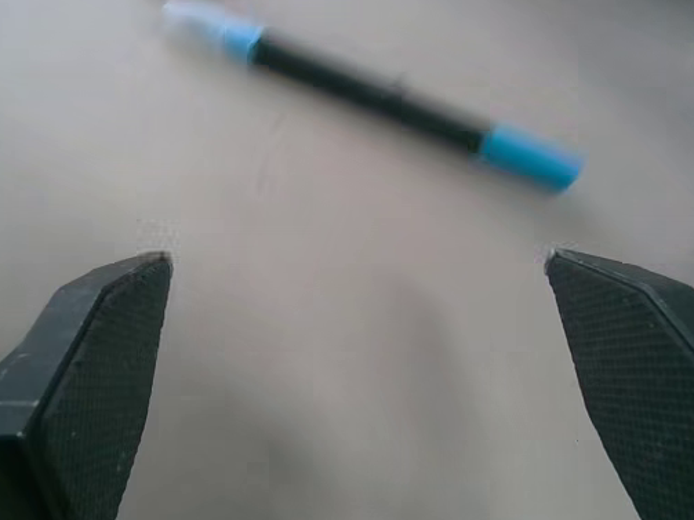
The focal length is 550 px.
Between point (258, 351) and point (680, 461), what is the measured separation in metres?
0.077

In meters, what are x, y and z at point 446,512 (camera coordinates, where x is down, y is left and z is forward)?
(0.050, -0.020, 0.110)

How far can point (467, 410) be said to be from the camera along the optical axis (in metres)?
0.122

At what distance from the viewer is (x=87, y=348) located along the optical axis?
6.4 centimetres

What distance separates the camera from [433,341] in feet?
0.430

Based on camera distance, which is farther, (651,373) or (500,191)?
(500,191)

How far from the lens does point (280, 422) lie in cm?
11.1

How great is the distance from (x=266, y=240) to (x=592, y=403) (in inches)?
3.17

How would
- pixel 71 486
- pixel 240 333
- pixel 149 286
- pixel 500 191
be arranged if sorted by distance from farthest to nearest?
pixel 500 191
pixel 240 333
pixel 149 286
pixel 71 486

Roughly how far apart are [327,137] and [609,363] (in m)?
0.106

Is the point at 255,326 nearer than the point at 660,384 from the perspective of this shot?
No

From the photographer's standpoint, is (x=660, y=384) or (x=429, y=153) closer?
(x=660, y=384)

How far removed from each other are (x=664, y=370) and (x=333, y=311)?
0.240ft

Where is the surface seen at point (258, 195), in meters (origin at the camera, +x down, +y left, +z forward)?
(-0.018, 0.024, 0.145)

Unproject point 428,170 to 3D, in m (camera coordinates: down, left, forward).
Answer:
(-0.027, -0.024, 0.166)

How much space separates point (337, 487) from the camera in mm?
108

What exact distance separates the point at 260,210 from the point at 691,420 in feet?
0.341

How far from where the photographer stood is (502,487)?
0.373 feet

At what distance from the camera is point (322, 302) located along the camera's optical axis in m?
0.130

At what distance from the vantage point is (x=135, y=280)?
0.264 feet

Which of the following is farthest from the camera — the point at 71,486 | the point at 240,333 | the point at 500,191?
the point at 500,191

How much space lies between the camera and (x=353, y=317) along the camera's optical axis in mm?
130
